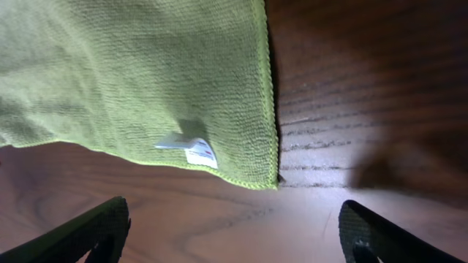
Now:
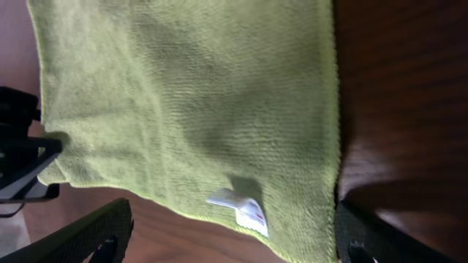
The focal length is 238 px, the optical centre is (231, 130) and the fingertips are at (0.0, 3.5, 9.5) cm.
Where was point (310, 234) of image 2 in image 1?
[255, 163]
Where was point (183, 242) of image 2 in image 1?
[146, 190]
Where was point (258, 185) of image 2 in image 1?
[203, 126]
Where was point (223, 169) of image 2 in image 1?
[169, 112]
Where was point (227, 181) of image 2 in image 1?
[175, 124]
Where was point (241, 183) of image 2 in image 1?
[188, 124]
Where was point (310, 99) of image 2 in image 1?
[243, 38]
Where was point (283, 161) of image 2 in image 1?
[224, 99]
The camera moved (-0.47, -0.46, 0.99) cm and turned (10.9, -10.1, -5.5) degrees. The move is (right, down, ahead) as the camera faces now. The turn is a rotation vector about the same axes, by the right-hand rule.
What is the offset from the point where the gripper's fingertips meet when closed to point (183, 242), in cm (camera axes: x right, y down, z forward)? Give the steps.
In image 1: (146, 190)
Lens distortion: small
Without the rotation = (146, 190) rotated by (-10.9, 10.1, 5.5) degrees = (180, 230)
Disparity in y = 230 - 242 = -12 px
Pixels from centre = 230 - 130 = 100 px
Depth = (focal length · move down - pixels from centre · move ahead) / disparity = (238 · (-0.46) - 100 · 0.99) / (-12) = (-109.48 - 99) / (-12) = -208.48 / (-12) = 17.4 cm
Right of the camera = (x - centre x) · depth / focal length = (183 - 231) · 17.4 / 238 = -3.5 cm
Down from the camera = (y - centre y) · depth / focal length = (242 - 130) · 17.4 / 238 = 8.2 cm
From the fingertips = (right, down, depth) - fingertips = (-3.5, 8.2, 17.4) - (0.0, 3.5, 9.5) = (-3.5, 4.7, 7.9) cm
Would closing now pinch that exact spot? no
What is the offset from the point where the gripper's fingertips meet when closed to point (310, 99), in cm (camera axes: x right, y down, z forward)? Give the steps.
In image 1: (243, 38)
Lens distortion: small
Without the rotation = (243, 38) rotated by (-10.9, 10.1, 5.5) degrees = (291, 89)
Disparity in x = 291 - 310 = -19 px
Pixels from centre = 291 - 231 = 60 px
Depth = (focal length · move right - pixels from centre · move ahead) / disparity = (238 · (-0.47) - 60 · 0.99) / (-19) = (-111.86 - 59.4) / (-19) = -171.26 / (-19) = 9.0 cm
Right of the camera = (x - centre x) · depth / focal length = (310 - 231) · 9.0 / 238 = 3.0 cm
Down from the camera = (y - centre y) · depth / focal length = (99 - 130) · 9.0 / 238 = -1.2 cm
From the fingertips = (right, down, depth) - fingertips = (3.0, -1.2, 9.0) - (0.0, 3.5, 9.5) = (3.0, -4.7, -0.5) cm
Would closing now pinch that exact spot? no
